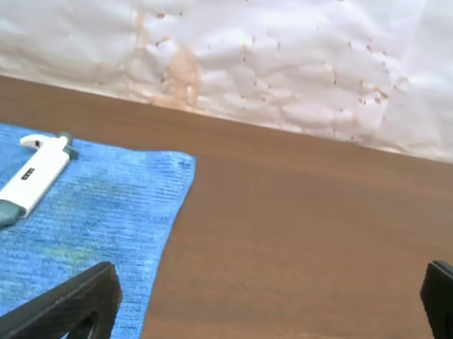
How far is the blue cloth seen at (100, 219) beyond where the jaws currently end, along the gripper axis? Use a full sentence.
Along the gripper's pointing direction, the blue cloth seen at (100, 219) lies ahead of the fingertips by 7.2 inches.

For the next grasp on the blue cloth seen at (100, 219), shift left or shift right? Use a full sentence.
To reach the blue cloth seen at (100, 219), the hand has to go left.

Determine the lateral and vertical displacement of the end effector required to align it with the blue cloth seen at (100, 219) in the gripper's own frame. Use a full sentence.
To center the blue cloth seen at (100, 219) on the tool axis, the gripper moves 7.1 inches to the left and 4.7 inches down.

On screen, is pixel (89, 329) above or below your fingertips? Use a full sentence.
In the camera image, pixel (89, 329) is below the fingertips.

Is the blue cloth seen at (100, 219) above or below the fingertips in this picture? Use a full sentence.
The blue cloth seen at (100, 219) appears above the fingertips in the picture.

